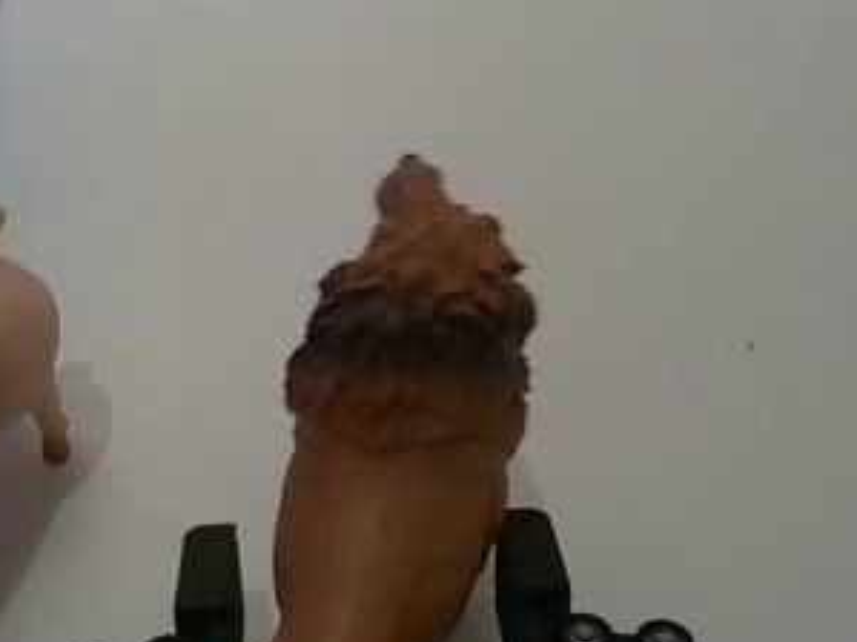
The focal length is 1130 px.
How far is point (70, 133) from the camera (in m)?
0.249
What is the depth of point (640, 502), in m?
0.196
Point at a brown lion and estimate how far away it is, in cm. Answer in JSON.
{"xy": [391, 457], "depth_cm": 15.2}
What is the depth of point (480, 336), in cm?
15.5
